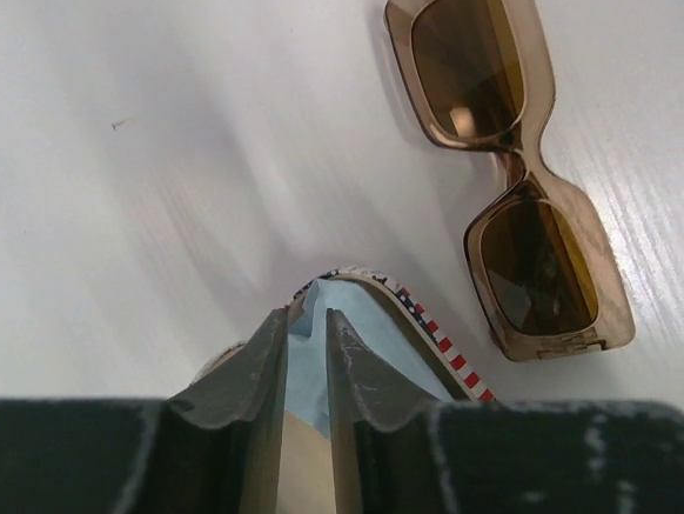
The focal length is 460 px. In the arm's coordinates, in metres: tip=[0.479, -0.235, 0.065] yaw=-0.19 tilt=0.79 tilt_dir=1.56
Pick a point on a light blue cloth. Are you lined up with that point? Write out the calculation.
Light blue cloth: at (306, 399)
Where the gripper would land if it went straight down: (309, 306)
Offset right in the image ≈ -0.002 m
Offset up in the image ≈ -0.036 m
Image right, in the arm's axes = (cos(yaw), sin(yaw)) = (cos(-0.19), sin(-0.19)) = (0.982, -0.189)
Image up, in the arm's axes = (-sin(yaw), cos(yaw)) = (0.189, 0.982)
Move = offset right × image right + offset up × image up = -0.002 × (0.982, -0.189) + (-0.036) × (0.189, 0.982) = (-0.009, -0.035) m
Target = tip + move = (0.479, -0.235) + (-0.009, -0.035) = (0.470, -0.270) m
Distance to move = √((-0.009)² + (-0.035)²) = 0.036 m
Lined up (within 0.02 m)? 0.036 ≥ 0.02, so no
